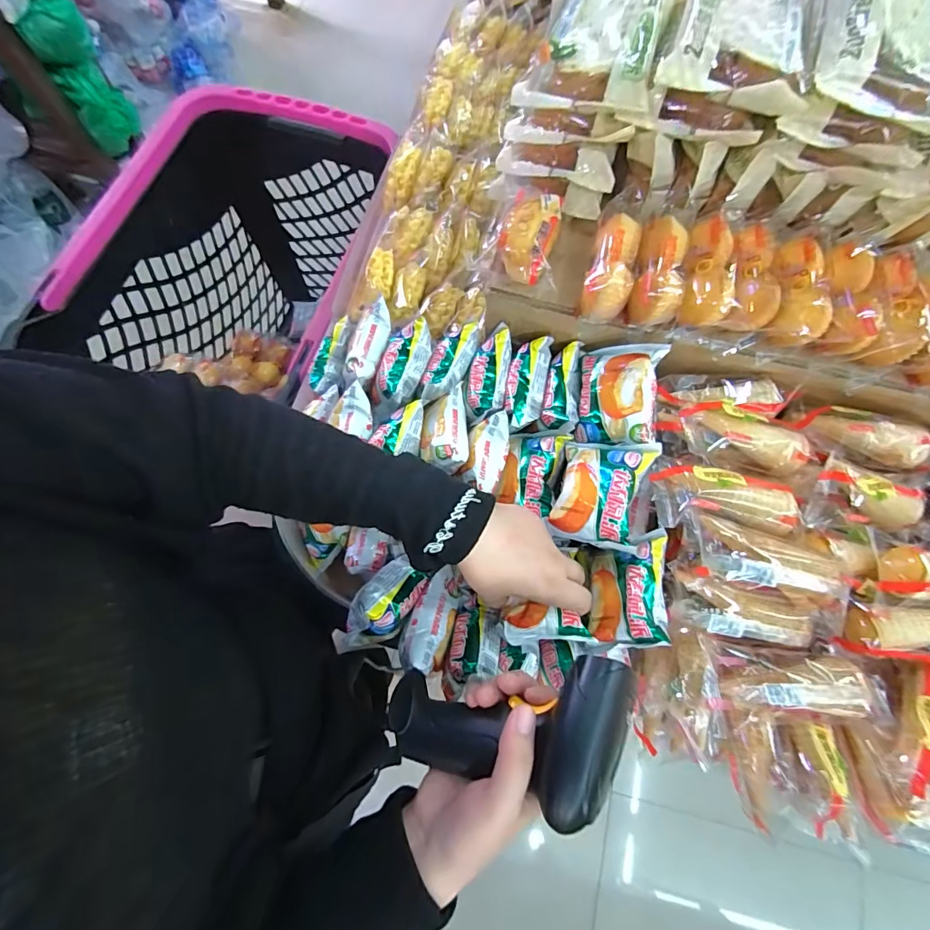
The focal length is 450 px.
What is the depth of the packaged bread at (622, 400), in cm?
40.5
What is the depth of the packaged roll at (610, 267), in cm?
39.0
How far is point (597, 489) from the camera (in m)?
0.357
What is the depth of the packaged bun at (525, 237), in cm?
39.6
